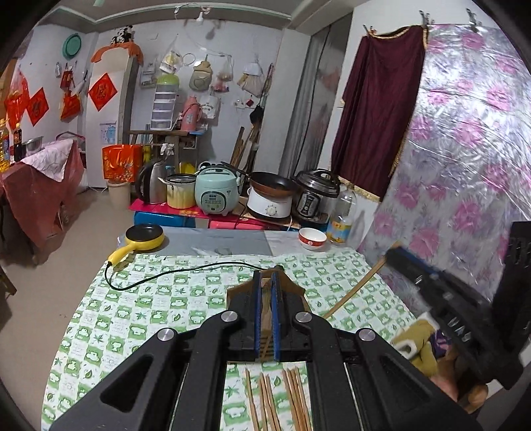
Query: Is the red-and-white bowl at x=312, y=238 more than 6 cm wide from edge to edge? Return a boolean.
Result: True
Query: Hey, how would you shift the red-and-white bowl at x=312, y=238 so it ends up where the plastic bottle at x=340, y=225 is? Use the camera's left/right, up/down and forward/back.
Result: 13.3 cm right, 5.5 cm up, 2.5 cm forward
